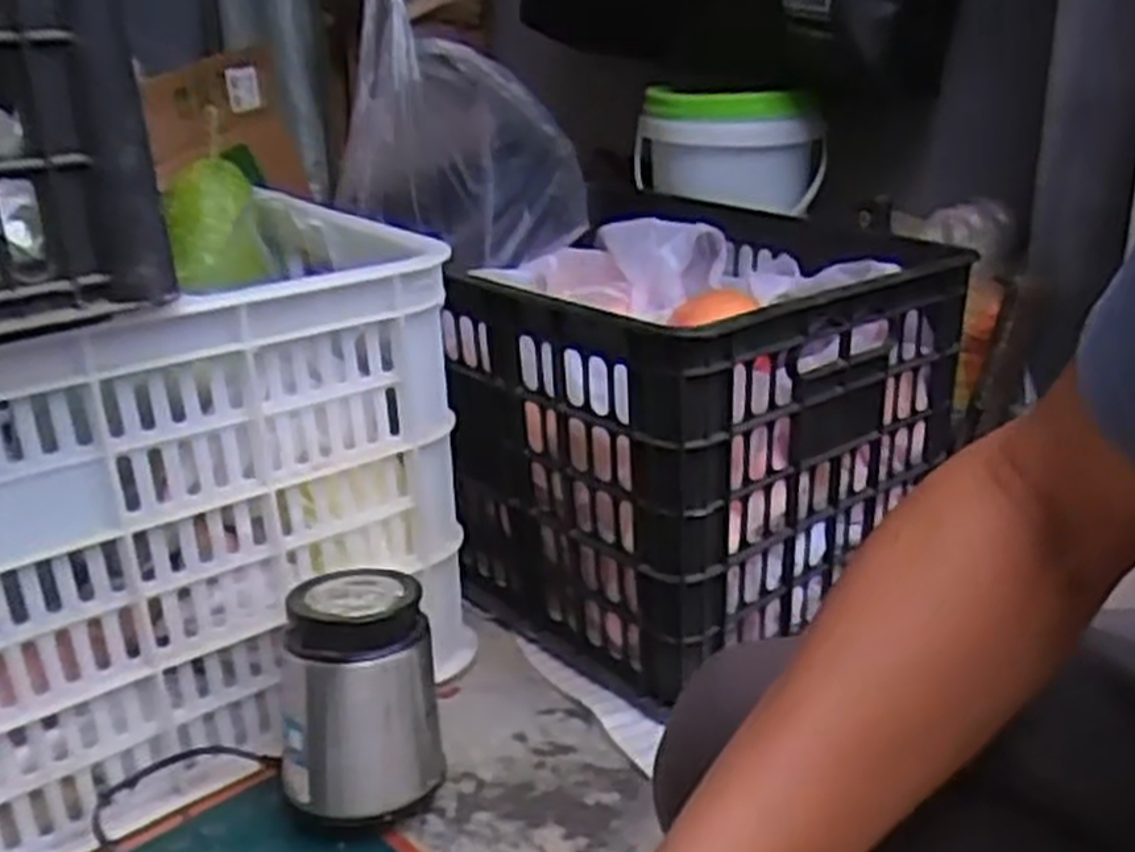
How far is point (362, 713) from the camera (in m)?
0.606
